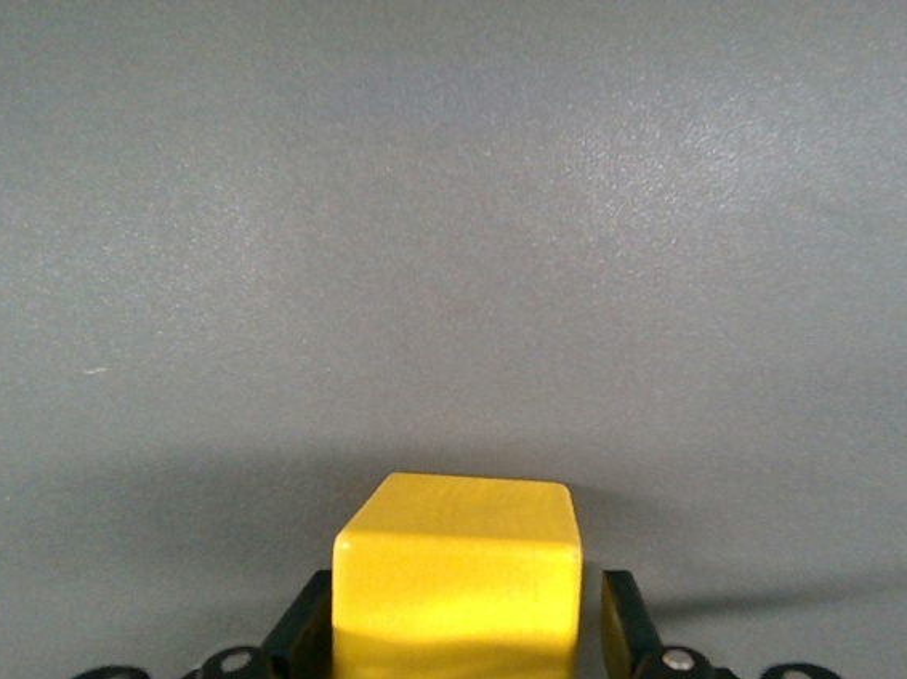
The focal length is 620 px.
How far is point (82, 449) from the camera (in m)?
0.172
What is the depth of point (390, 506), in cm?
13.7
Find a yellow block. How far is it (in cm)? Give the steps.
Position in the image: (459, 569)
Edges: (334, 617), (577, 627)
Apparent size = sqrt((577 - 334)^2 + (627 - 617)^2) = 243 px
True size ≈ 4.7 cm
Distance = focal length * true size / apparent size = 620 * 4.7 / 243 = 12.0 cm
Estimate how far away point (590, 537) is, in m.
0.171
